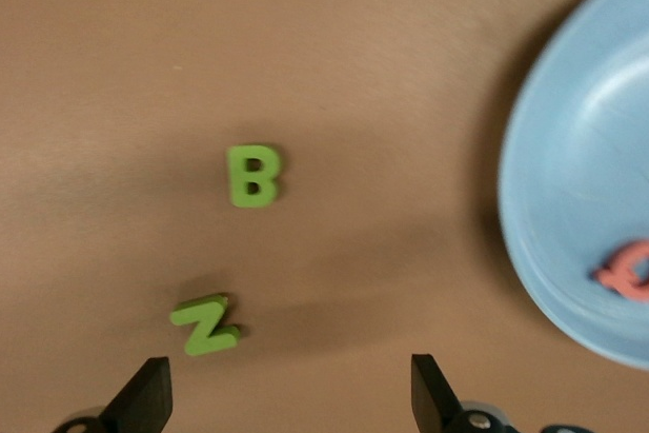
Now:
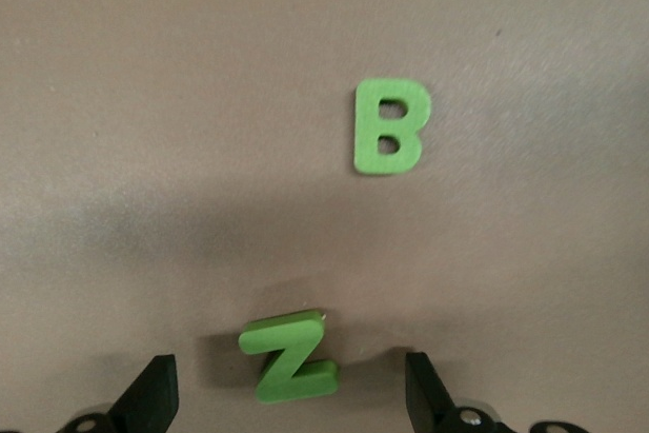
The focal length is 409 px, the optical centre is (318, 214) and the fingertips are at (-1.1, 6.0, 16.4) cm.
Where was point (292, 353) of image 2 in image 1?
[205, 323]
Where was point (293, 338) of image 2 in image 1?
[205, 314]
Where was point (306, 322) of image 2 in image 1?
[212, 303]
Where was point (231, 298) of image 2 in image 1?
[163, 289]
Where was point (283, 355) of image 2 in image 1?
[199, 324]
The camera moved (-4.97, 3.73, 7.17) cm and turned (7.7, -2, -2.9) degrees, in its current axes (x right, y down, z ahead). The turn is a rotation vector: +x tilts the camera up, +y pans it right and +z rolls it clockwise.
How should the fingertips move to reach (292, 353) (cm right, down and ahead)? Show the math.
Match in image 1: (205, 323)
Lens distortion: small
With the camera's turn undone = (205, 323) rotated by (-7.7, 2, 2.9) degrees = (209, 377)
Shift in x = 209 − 292 = -83 px
Pixels from centre = 209 − 318 = -109 px
Depth = (focal length × move right − pixels from centre × move ahead) ÷ shift = (409 × (-4.97) − (-109) × 7.17) ÷ (-83) = (-2032.73 − (-781.53)) ÷ (-83) = -1251.2 ÷ (-83) = 15.1 cm
Right of the camera = (x − centre x) × depth ÷ focal length = (292 − 318) × 15.1 ÷ 409 = -1.0 cm
Down from the camera = (y − centre y) × depth ÷ focal length = (353 − 214) × 15.1 ÷ 409 = 5.1 cm
From the fingertips = (right, down, depth) − fingertips = (-1.0, 5.1, 15.1) − (-1.1, 6.0, 16.4) = (0.1, -0.9, -1.3) cm
Would closing now pinch that exact spot? yes
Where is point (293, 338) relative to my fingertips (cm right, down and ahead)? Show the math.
Match in image 1: (205, 314)
Lens distortion: small
With the camera's turn undone = (205, 314) rotated by (-7.7, 2, 2.9) degrees = (209, 368)
Shift in x = 209 − 293 = -84 px
Pixels from centre = 209 − 318 = -109 px
Depth = (focal length × move right − pixels from centre × move ahead) ÷ shift = (409 × (-4.97) − (-109) × 7.17) ÷ (-84) = (-2032.73 − (-781.53)) ÷ (-84) = -1251.2 ÷ (-84) = 14.9 cm
Right of the camera = (x − centre x) × depth ÷ focal length = (293 − 318) × 14.9 ÷ 409 = -0.9 cm
Down from the camera = (y − centre y) × depth ÷ focal length = (338 − 214) × 14.9 ÷ 409 = 4.5 cm
From the fingertips = (right, down, depth) − fingertips = (-0.9, 4.5, 14.9) − (-1.1, 6.0, 16.4) = (0.2, -1.5, -1.5) cm
Would closing now pinch that exact spot? maybe
